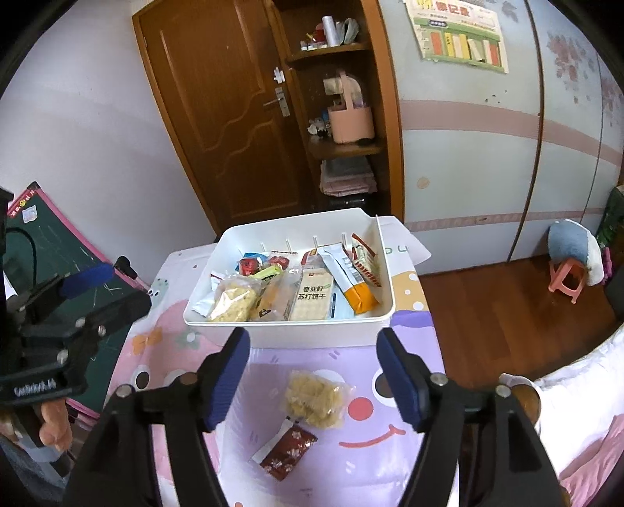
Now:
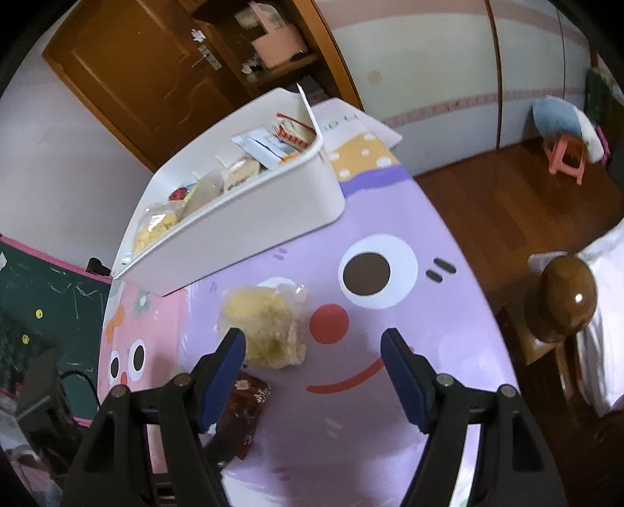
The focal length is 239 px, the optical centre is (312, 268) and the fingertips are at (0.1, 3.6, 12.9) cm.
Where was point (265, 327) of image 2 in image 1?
[319, 403]
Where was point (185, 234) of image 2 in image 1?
[272, 328]
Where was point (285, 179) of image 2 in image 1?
[364, 325]
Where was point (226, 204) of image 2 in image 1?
[315, 325]
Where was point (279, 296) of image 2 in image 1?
[338, 391]
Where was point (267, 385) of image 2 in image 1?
[315, 437]
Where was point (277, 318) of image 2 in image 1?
[331, 401]
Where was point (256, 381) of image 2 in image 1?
[306, 434]
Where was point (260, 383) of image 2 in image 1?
[309, 436]
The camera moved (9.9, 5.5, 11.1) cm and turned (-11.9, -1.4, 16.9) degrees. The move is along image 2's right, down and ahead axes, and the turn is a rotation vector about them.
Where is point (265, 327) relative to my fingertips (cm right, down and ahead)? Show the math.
Match in image 1: (319, 403)
Lens distortion: too large to triangulate
Estimated depth ≈ 17.3 cm
Right of the camera ≈ -3.6 cm
Down from the camera ≈ 4.4 cm
From the fingertips = (right, down, depth) - fingertips = (-3.6, 4.4, 17.3) - (0.1, 3.6, 12.9) = (-3.7, 0.8, 4.4) cm
Between the fingers? no
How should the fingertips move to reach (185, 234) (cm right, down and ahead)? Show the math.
Match in image 1: (272, 328)
Lens distortion: too large to triangulate
Estimated depth ≈ 20.1 cm
Right of the camera ≈ -12.0 cm
Down from the camera ≈ -3.3 cm
From the fingertips = (right, down, depth) - fingertips = (-12.0, -3.3, 20.1) - (0.1, 3.6, 12.9) = (-12.1, -6.9, 7.2) cm
Between the fingers? no
